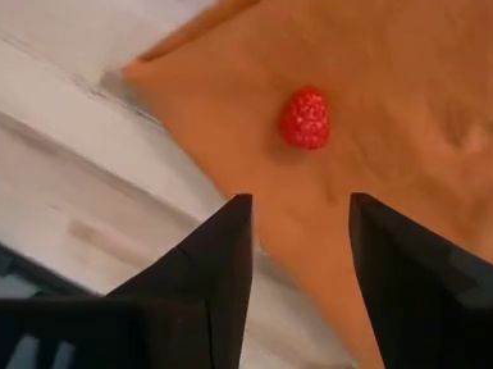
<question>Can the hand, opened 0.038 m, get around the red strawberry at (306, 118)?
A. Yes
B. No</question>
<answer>A.</answer>
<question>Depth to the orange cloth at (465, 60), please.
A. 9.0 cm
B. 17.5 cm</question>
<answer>B.</answer>
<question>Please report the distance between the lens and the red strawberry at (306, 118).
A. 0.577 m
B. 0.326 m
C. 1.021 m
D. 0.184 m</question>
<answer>D.</answer>
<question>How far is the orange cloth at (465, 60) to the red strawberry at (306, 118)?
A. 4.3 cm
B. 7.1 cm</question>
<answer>B.</answer>
